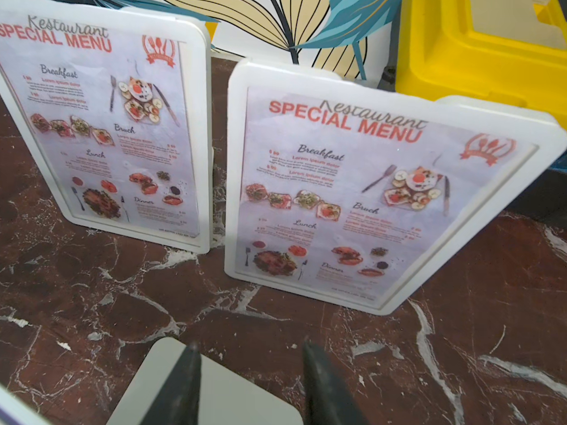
- closest to fingertips? the yellow toolbox at pixel <516, 47> / the SPECIAL MENU sheet at pixel <101, 123>
Reply in plain English.
- Of the SPECIAL MENU sheet at pixel <101, 123> and the yellow toolbox at pixel <516, 47>, the fingertips are closer to the SPECIAL MENU sheet.
